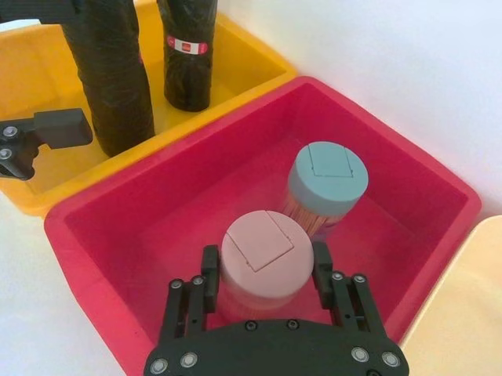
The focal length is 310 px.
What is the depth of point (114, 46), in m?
0.190
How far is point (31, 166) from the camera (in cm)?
12.9
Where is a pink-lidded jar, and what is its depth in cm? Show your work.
Pixel: (263, 258)
Opposite edges: (221, 265), (312, 266)
Span in pixels = √((312 − 221)² + (266 − 265)²) = 91 px
True span ≈ 4.3 cm
Depth = focal length × true span ÷ span in pixels = 310 × 4.3 ÷ 91 = 14.6 cm
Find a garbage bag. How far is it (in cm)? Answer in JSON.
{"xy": [110, 78], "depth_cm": 20.4}
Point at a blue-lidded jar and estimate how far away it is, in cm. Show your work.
Pixel: (325, 185)
Opposite edges: (295, 162), (349, 210)
Span in pixels = √((349 − 295)² + (210 − 162)²) = 72 px
True span ≈ 4.6 cm
Depth = focal length × true span ÷ span in pixels = 310 × 4.6 ÷ 72 = 19.8 cm
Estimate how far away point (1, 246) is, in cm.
21.9
